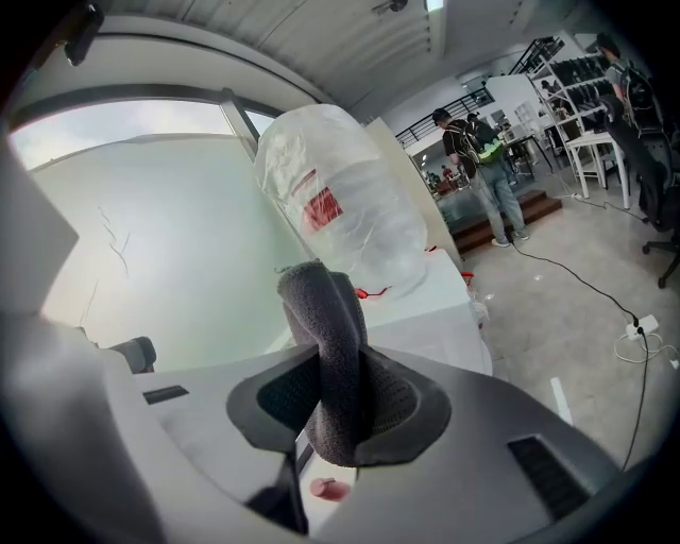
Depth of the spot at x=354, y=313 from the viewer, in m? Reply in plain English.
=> Depth: 0.102 m.
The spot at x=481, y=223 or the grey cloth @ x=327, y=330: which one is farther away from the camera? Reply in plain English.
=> The spot at x=481, y=223 is deeper.
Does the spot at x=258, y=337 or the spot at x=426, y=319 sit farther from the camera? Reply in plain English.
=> The spot at x=258, y=337 is deeper.
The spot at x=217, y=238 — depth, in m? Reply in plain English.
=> Depth: 0.601 m.
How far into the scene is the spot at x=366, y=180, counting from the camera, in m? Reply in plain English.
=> Approximately 0.267 m.
